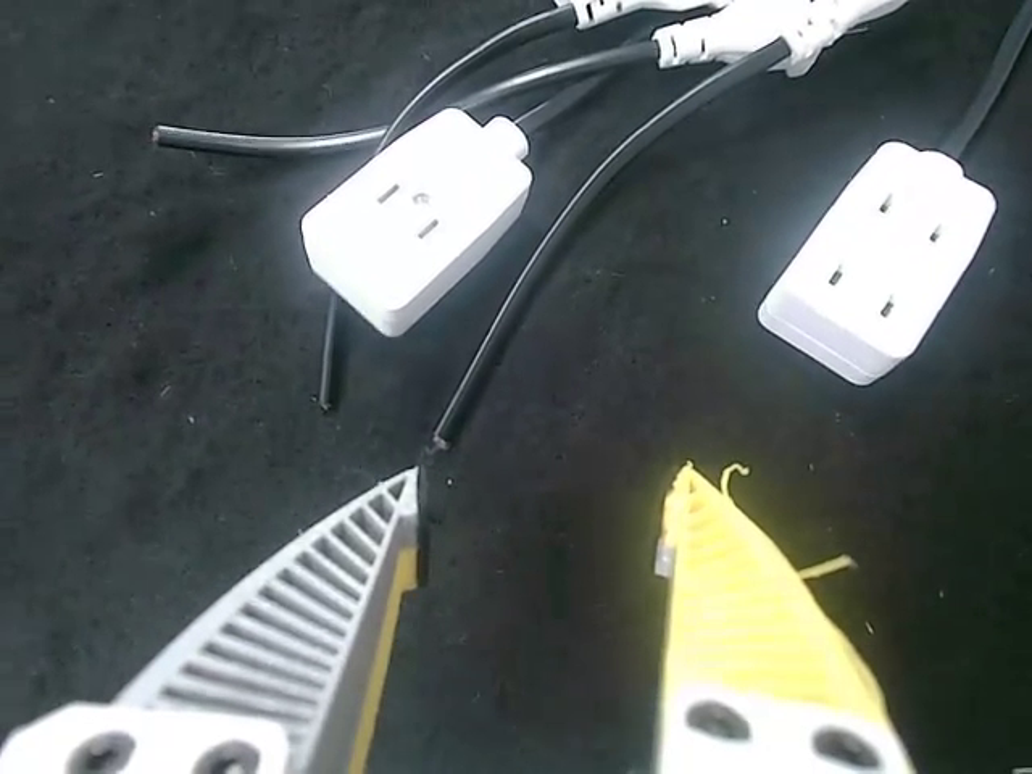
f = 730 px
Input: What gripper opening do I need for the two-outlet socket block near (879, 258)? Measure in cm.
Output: 2.9cm
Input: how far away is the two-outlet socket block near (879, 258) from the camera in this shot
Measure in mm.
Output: 150mm
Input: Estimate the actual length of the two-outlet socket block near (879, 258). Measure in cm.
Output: 5.3cm
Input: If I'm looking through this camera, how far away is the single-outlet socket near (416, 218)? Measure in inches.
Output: 6.4in
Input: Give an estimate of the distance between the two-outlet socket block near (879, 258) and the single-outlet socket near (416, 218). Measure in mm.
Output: 97mm
